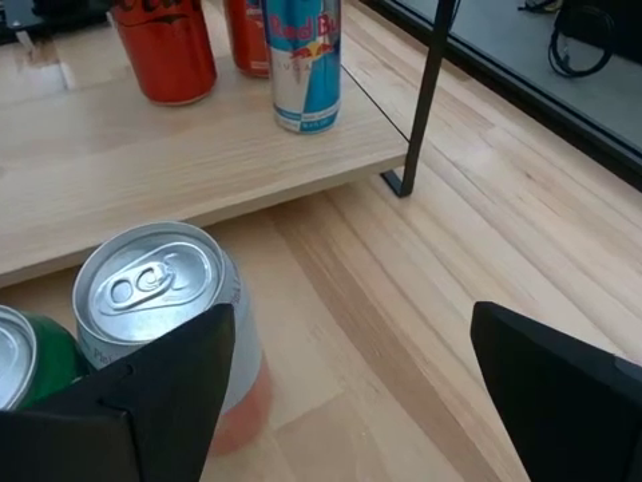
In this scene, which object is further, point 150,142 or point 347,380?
point 150,142

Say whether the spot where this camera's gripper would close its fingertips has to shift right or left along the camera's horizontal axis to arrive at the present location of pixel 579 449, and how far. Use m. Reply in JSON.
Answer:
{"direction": "right", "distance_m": 0.033}

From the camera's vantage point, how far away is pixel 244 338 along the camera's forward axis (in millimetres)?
171

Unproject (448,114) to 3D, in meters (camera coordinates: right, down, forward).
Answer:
(0.123, -0.122, 0.420)

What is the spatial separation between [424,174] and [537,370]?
0.299 metres

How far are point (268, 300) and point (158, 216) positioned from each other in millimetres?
90

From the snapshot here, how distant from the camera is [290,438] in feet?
0.758

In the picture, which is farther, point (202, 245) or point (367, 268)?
point (367, 268)

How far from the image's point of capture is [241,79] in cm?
38.2

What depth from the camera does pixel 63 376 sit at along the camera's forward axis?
0.476ft

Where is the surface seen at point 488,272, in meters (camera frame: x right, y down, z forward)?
(0.116, 0.022, 0.300)

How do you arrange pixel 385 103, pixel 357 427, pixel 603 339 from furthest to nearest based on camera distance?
pixel 385 103 > pixel 603 339 > pixel 357 427

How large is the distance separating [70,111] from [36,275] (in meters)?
0.161

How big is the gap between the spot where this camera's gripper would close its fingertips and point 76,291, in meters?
0.103

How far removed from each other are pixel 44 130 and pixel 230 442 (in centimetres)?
28.1

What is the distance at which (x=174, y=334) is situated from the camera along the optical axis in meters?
0.084

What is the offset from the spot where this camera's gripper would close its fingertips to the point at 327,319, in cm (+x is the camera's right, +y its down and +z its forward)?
(-0.6, 3.1, 16.8)

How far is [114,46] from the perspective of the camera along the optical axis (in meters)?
0.515

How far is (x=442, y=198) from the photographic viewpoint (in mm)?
347

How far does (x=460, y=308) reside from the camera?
28.2 cm

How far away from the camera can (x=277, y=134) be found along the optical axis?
1.095 ft

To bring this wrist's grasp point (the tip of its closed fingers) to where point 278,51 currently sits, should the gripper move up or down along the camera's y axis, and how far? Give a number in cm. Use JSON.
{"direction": "up", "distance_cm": 14.3}

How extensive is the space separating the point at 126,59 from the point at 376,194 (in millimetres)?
349

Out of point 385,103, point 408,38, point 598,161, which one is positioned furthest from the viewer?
point 408,38

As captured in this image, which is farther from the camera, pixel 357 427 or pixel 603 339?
pixel 603 339

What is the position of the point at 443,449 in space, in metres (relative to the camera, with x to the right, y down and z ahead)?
(0.064, 0.109, 0.227)

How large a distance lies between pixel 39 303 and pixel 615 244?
1.333 feet
